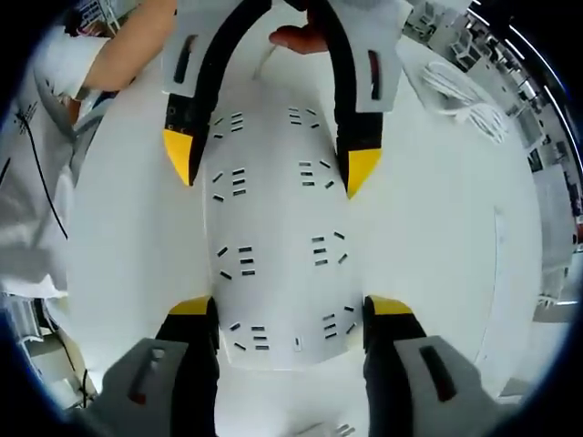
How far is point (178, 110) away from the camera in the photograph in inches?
3.13

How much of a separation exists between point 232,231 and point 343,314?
0.082 metres

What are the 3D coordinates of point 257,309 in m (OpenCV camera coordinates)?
(-0.018, 0.050, 0.096)

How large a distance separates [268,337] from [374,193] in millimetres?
128

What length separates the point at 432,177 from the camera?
153 millimetres

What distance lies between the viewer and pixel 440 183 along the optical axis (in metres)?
0.153

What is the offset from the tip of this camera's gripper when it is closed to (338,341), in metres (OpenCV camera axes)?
(0.017, 0.020, -0.032)

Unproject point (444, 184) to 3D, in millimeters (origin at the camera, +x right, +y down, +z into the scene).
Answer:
(162, -35, 154)

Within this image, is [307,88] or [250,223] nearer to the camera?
[250,223]

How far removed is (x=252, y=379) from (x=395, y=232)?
0.540 ft

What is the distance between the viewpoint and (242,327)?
3.69 inches

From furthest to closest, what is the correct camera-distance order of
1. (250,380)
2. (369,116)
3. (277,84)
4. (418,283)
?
(277,84) > (418,283) > (250,380) > (369,116)

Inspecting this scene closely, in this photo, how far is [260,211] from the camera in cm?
10.6

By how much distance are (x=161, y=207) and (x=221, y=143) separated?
2.80 inches

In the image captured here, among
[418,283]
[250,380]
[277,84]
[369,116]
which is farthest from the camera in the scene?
[277,84]

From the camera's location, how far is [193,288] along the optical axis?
0.119 metres

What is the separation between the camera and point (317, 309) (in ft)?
0.322

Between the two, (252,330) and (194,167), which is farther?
(194,167)

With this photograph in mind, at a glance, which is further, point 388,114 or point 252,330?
point 388,114

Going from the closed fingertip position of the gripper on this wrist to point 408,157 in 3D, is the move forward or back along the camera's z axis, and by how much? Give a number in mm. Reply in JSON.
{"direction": "forward", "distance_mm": 27}

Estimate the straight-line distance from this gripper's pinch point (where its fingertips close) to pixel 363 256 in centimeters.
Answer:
5.1

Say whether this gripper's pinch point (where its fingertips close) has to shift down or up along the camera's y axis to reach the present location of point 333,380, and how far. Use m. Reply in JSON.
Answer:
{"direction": "down", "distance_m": 0.078}

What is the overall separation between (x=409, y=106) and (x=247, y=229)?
228 mm

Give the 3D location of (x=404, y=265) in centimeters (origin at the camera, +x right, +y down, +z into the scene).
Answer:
(9.3, 4.0, 13.4)

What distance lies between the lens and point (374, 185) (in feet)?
0.476

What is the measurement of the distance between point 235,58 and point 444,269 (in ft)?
1.063

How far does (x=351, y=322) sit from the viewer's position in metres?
0.101
